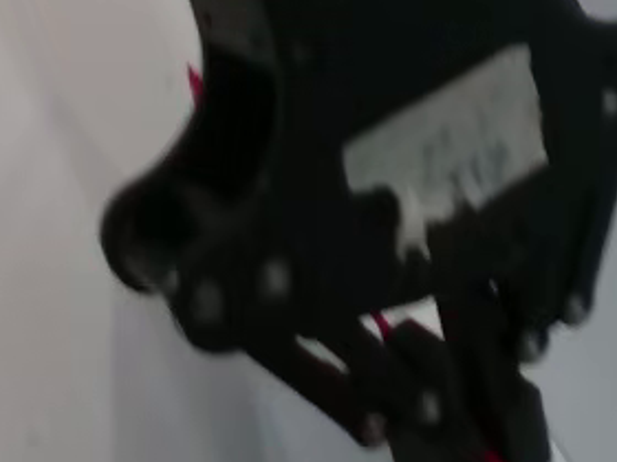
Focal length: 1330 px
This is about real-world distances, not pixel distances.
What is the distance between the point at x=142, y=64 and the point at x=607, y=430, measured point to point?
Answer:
222 mm
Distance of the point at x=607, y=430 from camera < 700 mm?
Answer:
Yep
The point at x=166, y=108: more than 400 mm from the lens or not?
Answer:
Yep
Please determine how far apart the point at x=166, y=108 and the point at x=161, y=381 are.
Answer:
121 mm
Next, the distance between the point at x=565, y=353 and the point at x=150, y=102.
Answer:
183 mm
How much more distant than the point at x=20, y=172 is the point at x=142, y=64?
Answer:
66 mm
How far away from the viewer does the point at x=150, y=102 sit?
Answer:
492 mm
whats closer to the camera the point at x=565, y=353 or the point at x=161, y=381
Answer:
The point at x=161, y=381
